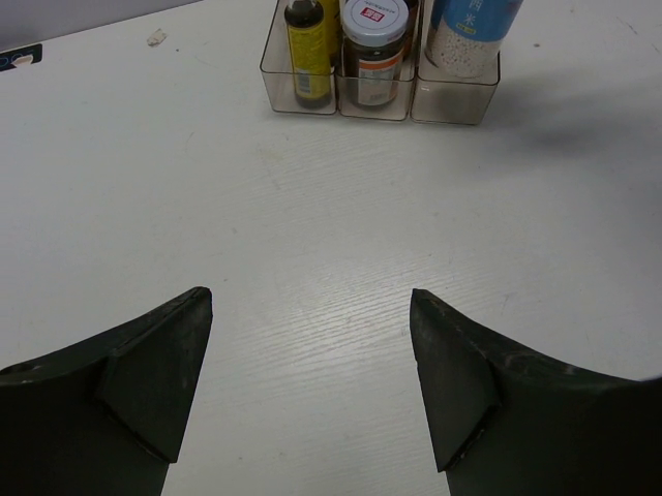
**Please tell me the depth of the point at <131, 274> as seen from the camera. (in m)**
0.402 m

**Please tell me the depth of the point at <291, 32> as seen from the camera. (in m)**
0.379 m

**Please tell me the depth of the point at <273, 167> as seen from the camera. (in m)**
0.435 m

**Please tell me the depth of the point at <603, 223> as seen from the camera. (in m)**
0.382 m

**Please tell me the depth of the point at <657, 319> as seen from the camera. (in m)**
0.345 m

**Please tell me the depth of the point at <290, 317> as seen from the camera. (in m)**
0.372 m

